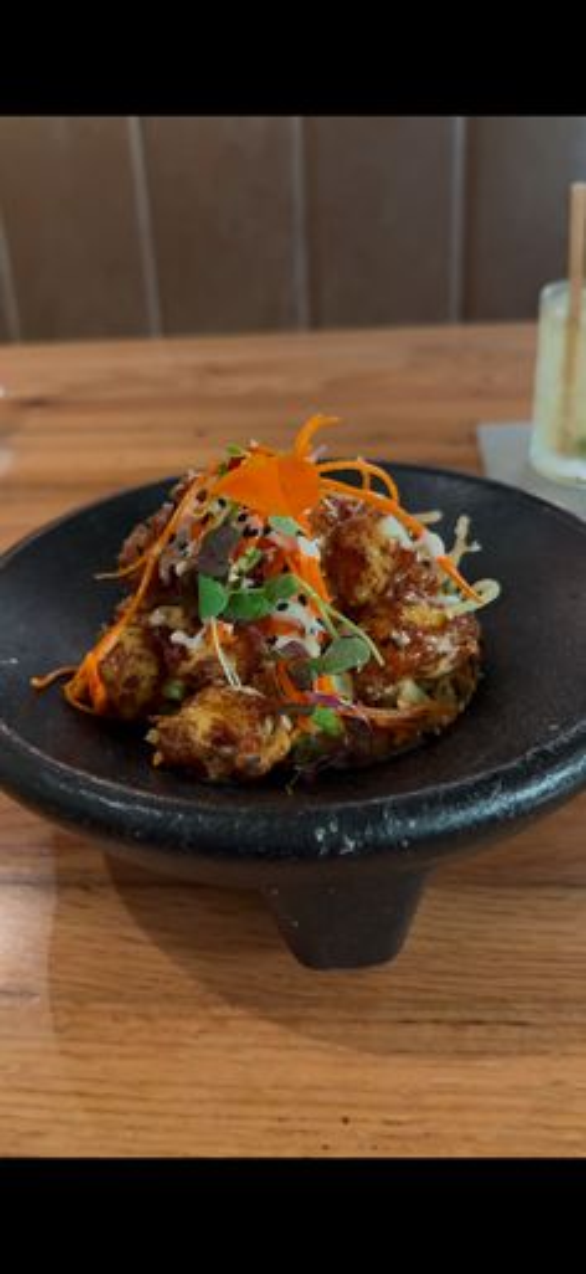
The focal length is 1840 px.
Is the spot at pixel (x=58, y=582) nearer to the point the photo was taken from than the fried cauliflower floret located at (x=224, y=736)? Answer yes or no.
No
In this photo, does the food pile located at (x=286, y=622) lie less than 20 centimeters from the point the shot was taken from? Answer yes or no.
No
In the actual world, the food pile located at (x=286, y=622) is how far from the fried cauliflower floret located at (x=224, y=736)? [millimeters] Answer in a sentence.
As the crow flies, the food pile located at (x=286, y=622) to the fried cauliflower floret located at (x=224, y=736) is 47 millimeters.
